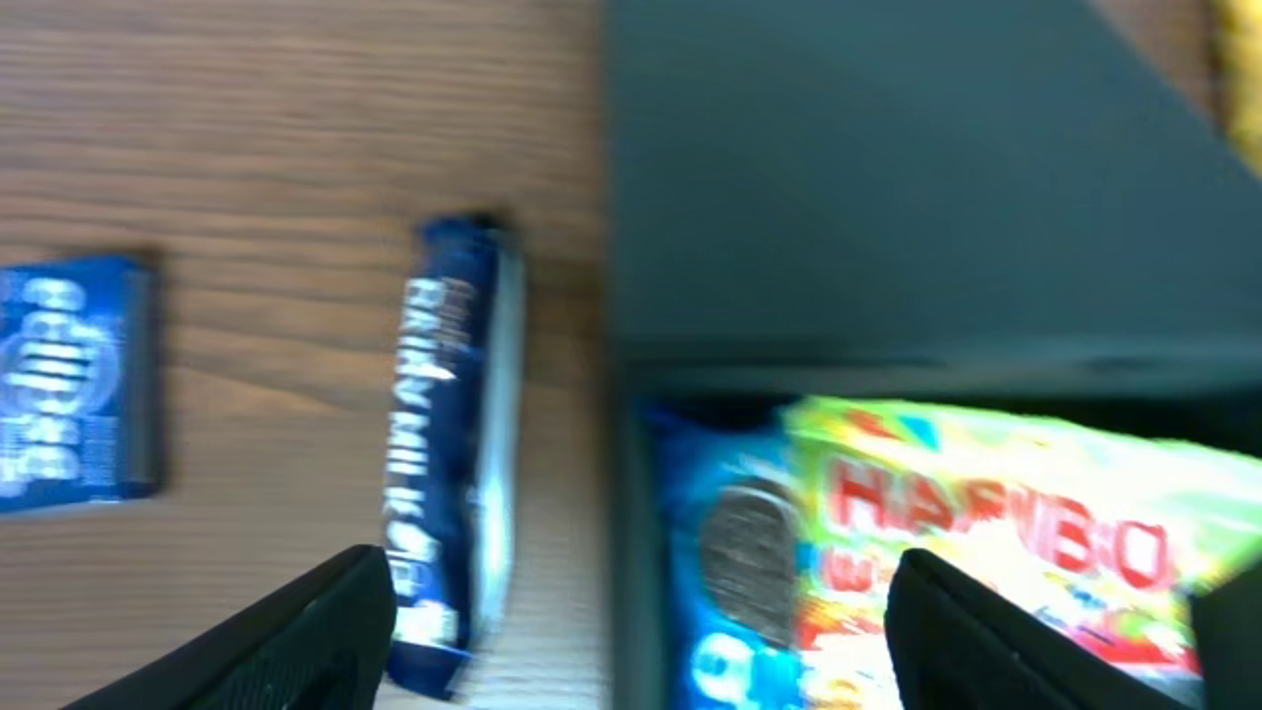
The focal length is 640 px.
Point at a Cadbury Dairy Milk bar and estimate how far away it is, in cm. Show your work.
Position in the image: (458, 365)
Endpoints: (387, 453), (511, 460)
Size in pixels = √((511 - 387)² + (460 - 453)²) = 124 px
Actual size ≈ 3.8 cm
Depth = focal length × actual size / size in pixels = 640 × 3.8 / 124 = 19.6 cm
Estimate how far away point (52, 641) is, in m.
0.198
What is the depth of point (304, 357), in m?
0.219
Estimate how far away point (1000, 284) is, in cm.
16.4
